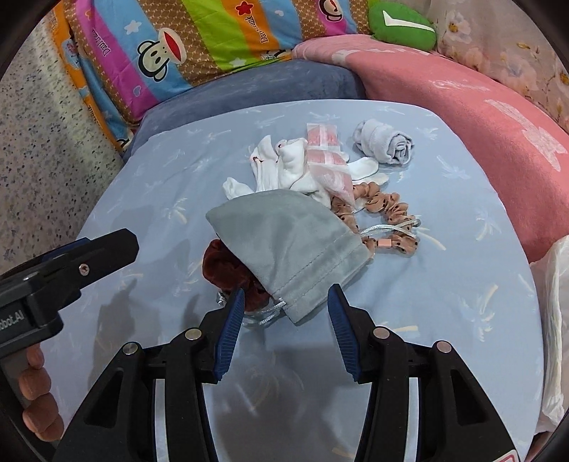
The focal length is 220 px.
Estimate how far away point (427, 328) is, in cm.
12.1
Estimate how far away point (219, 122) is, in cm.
36.7
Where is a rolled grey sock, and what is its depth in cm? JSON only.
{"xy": [384, 142], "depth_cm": 18.7}
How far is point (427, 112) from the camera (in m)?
0.293
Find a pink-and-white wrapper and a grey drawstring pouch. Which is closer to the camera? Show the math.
Pink-and-white wrapper: pixel (327, 160), depth ~ 19.5 cm
Grey drawstring pouch: pixel (288, 245), depth ~ 13.6 cm
Compare the depths: 13.6 < 19.5
Closer to the camera: grey drawstring pouch
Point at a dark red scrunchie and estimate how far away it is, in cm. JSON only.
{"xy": [228, 270], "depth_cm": 13.7}
